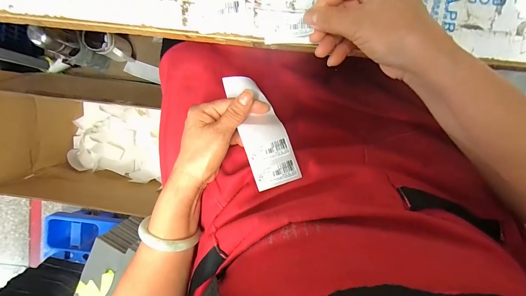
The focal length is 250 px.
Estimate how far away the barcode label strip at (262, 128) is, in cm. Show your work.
Endpoints: (242, 76), (280, 185)
True size ≈ 13.7 cm
Size in pixels = √((280 - 242)² + (185 - 76)²) = 115 px
Depth = focal length · true size / size in pixels = 250 · 13.7 / 115 = 29.8 cm
